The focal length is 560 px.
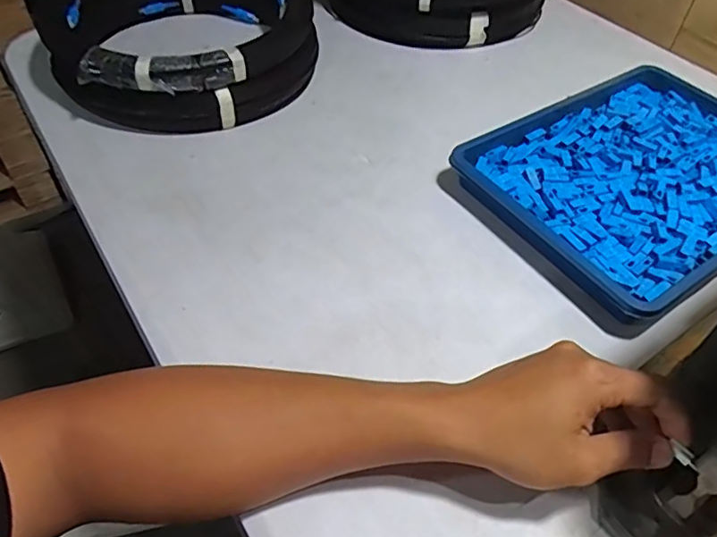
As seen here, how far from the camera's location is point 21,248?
1.38 m

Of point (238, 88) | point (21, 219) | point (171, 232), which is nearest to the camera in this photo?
point (171, 232)

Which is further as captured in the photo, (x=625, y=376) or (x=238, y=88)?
(x=238, y=88)

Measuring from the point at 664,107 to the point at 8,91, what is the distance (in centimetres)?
132.9

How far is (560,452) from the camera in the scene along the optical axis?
0.31m

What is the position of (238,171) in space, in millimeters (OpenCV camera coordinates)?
(-120, -97, 565)

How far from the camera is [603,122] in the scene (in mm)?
608

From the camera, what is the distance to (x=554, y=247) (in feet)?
1.65

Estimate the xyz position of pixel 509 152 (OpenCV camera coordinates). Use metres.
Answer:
(0.152, -0.117, 0.569)

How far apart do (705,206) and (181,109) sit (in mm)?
516

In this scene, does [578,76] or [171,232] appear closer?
[171,232]

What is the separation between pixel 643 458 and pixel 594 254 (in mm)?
203

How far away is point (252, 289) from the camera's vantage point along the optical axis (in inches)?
18.54

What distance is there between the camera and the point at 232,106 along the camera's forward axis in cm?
58.7

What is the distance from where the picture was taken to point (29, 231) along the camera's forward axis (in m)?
1.43

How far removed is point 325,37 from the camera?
2.478 feet

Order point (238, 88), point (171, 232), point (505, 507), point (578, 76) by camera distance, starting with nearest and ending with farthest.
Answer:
point (505, 507)
point (171, 232)
point (238, 88)
point (578, 76)

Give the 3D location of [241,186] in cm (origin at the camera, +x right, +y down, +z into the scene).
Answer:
(-11.4, -8.0, 55.0)

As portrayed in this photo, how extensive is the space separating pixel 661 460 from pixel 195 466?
0.889ft

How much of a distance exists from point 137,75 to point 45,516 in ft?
1.29

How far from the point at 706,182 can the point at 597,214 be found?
0.12 metres

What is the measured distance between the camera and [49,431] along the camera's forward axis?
0.31m

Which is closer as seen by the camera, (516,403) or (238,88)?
(516,403)
